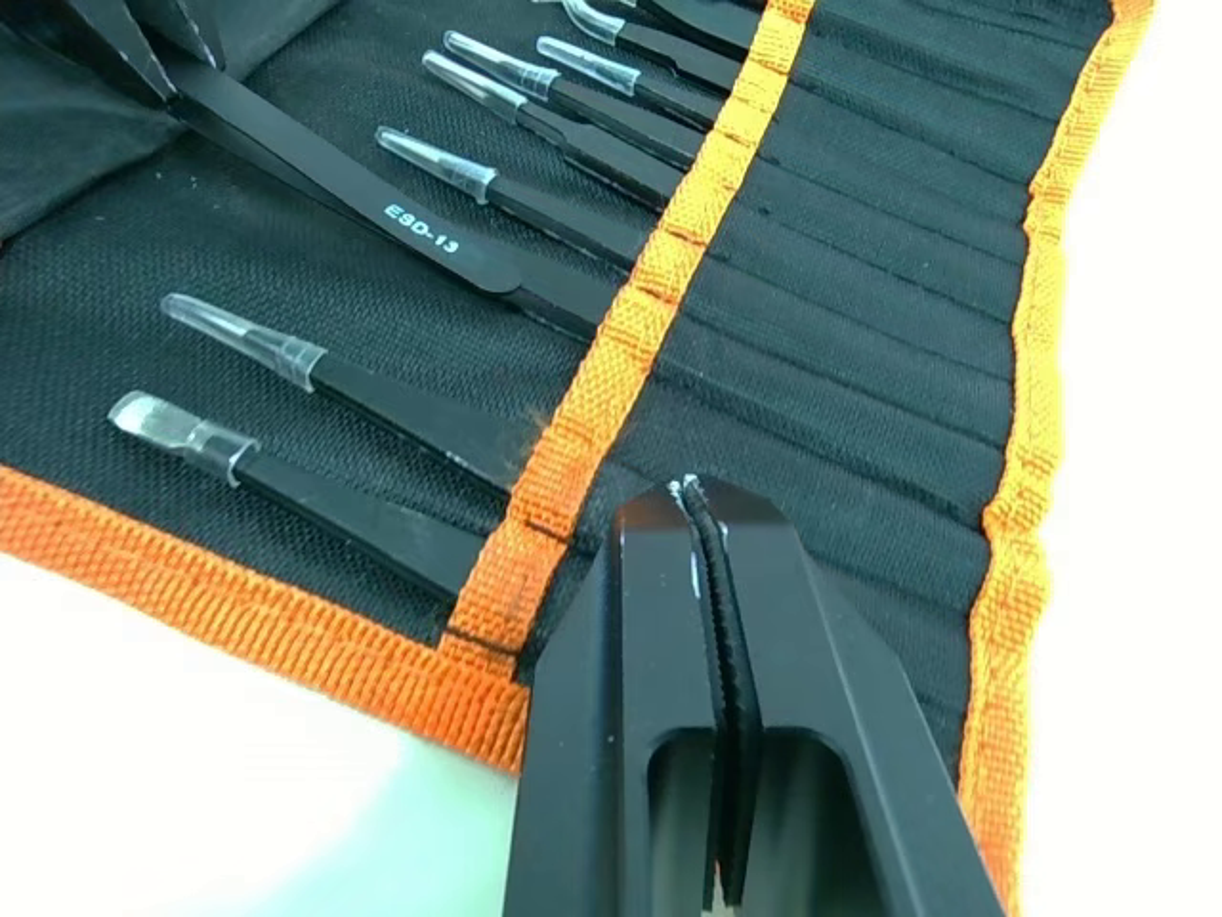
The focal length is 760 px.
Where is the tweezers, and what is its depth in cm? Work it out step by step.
Position in the image: (673, 142)
Edges: (446, 36), (695, 153)
Size in the image = sqrt((695 - 446)^2 + (153 - 36)^2) = 275 px
True size: about 5.5 cm
Depth = focal length * true size / size in the image = 760 * 5.5 / 275 = 15.2 cm
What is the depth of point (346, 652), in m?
0.093
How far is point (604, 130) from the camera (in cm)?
14.3
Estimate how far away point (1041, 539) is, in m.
0.112
